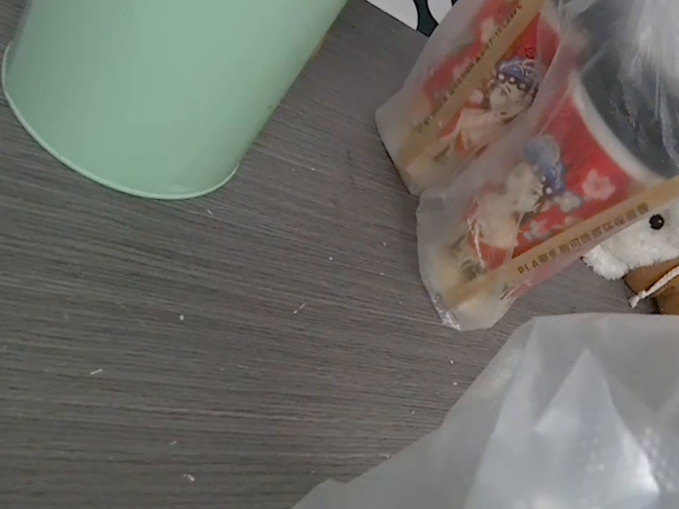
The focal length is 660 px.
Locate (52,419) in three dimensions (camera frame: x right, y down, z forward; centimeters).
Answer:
(-9.6, 5.7, 28.4)

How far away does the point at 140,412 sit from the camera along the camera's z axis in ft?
0.984

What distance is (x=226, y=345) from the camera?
335 millimetres

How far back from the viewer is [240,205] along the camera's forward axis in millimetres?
390

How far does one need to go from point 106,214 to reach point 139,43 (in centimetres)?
7.9

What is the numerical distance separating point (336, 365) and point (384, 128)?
0.167m

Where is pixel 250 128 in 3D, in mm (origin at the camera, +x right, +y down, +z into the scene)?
(-38, -58, 360)

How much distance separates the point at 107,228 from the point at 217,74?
83 millimetres

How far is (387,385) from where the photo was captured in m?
0.371

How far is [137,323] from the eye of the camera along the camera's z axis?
322 millimetres

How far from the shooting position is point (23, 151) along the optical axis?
343mm

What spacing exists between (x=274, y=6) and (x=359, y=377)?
175 mm

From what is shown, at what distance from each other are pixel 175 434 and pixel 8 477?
2.13 inches

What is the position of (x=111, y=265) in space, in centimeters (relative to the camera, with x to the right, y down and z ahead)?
(-9.0, 0.5, 33.2)

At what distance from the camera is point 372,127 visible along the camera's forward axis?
490 mm

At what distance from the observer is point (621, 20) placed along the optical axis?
304 mm

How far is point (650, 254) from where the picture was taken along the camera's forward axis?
1.732ft
